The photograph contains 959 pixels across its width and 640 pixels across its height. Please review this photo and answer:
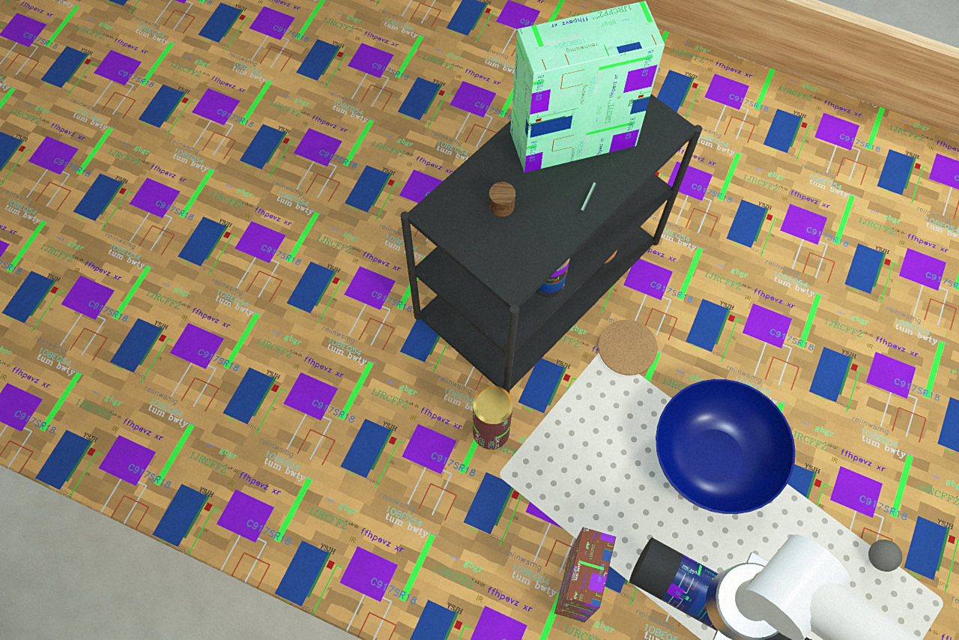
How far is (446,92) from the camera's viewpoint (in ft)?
5.35

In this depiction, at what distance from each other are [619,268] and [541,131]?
41.3 cm

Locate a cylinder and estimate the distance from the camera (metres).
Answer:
[502,198], 1.156 metres

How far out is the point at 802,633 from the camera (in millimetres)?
884

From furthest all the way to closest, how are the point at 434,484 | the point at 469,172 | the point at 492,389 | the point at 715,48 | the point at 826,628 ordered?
the point at 715,48 → the point at 434,484 → the point at 492,389 → the point at 469,172 → the point at 826,628

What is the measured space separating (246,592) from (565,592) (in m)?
1.19

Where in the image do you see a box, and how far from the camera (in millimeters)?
(583, 85), 1067 millimeters

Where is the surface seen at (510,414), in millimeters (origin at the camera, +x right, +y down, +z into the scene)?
(41, 124, 1273)

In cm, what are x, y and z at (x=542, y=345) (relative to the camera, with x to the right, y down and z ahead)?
(9.5, 3.9, 143.8)

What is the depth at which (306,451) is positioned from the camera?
4.537ft

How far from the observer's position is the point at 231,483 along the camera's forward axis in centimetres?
136.4

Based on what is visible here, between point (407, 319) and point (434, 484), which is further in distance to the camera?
point (407, 319)

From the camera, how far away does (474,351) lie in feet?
4.70

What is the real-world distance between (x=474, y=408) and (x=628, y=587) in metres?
0.33

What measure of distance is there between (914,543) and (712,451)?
299 millimetres

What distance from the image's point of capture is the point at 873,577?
1.32 meters

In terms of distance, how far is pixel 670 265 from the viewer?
1.50m

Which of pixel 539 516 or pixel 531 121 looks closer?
pixel 531 121

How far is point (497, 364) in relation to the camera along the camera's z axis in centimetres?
142.6
